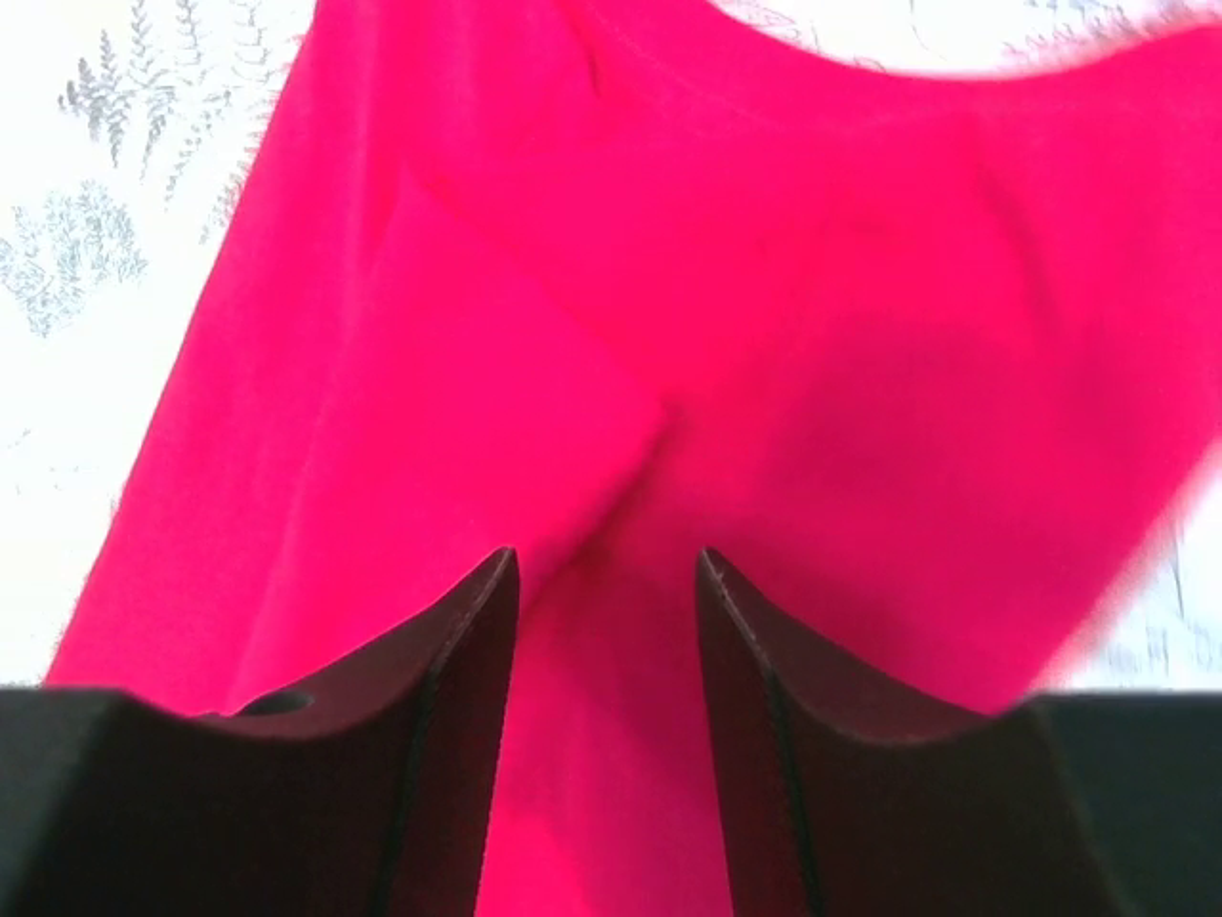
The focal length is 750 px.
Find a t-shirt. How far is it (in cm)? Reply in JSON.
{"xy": [608, 287], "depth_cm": 16.9}
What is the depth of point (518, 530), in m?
0.169
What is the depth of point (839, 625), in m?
0.153
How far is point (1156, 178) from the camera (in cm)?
13.0
